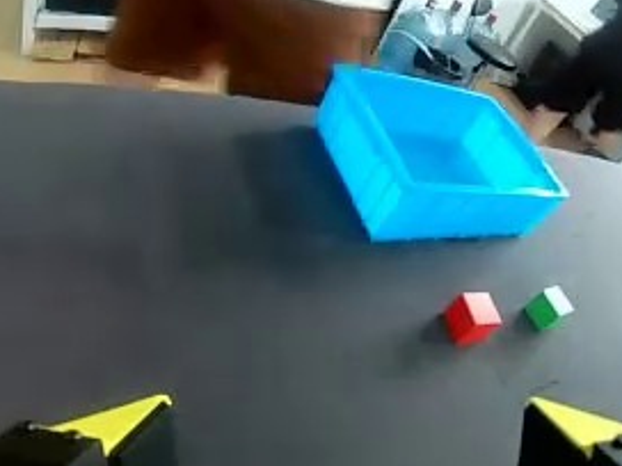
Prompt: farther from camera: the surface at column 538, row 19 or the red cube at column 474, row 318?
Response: The surface at column 538, row 19 is the more distant one.

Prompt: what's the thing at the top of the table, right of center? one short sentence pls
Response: It's an open plastic bin.

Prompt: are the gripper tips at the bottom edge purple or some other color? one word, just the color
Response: Yellow.

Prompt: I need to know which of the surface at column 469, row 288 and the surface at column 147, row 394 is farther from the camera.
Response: It would be the surface at column 469, row 288.

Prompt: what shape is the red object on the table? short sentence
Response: The red object is a cube.

